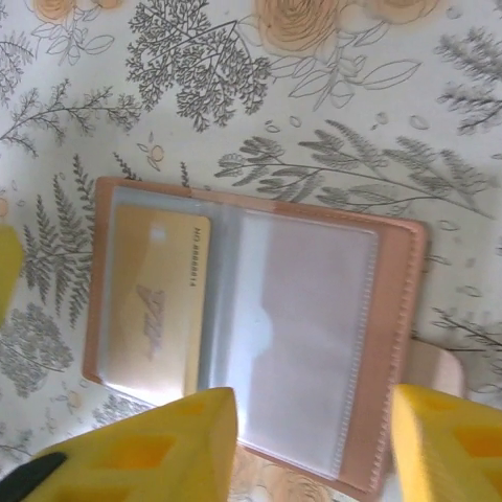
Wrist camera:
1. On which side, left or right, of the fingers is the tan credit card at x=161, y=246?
Hmm, left.
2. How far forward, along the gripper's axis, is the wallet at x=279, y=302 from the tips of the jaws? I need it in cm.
6.4cm more.
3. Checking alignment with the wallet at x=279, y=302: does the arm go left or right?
My answer: left.
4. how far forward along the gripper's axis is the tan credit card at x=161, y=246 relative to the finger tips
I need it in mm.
Roughly 96mm ahead of the tips.
